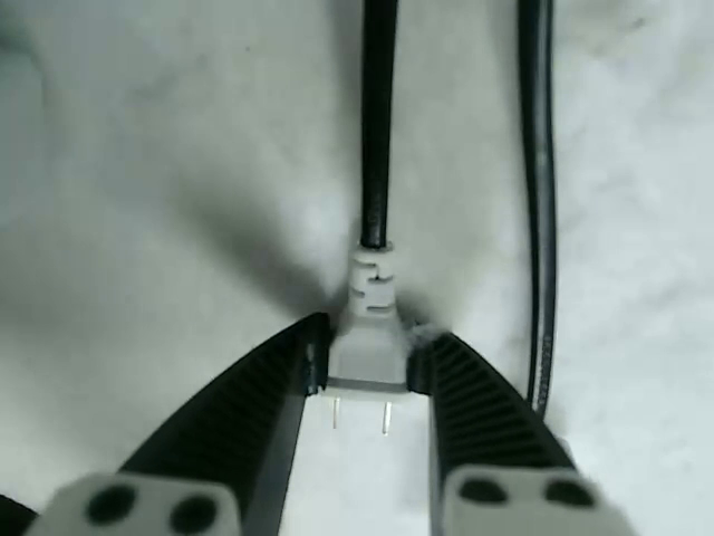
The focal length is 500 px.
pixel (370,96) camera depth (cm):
8.2
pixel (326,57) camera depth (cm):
8.1
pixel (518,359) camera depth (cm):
11.7
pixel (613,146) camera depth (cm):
8.5
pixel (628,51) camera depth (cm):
7.6
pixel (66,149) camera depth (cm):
9.5
